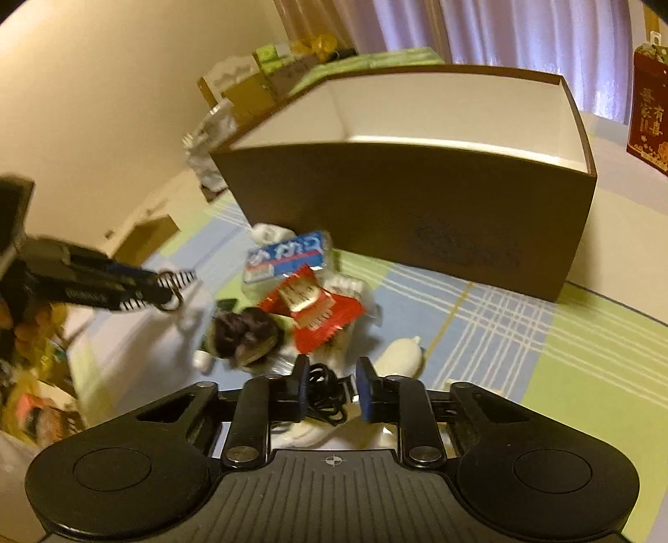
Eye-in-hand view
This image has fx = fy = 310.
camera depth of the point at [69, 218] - 110.5 centimeters
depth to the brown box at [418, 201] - 20.8 centimeters
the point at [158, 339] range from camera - 30.0 centimeters
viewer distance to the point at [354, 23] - 117.2 centimeters
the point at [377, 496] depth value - 4.6 centimeters
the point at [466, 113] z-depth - 33.7 centimeters
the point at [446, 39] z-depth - 98.8 centimeters
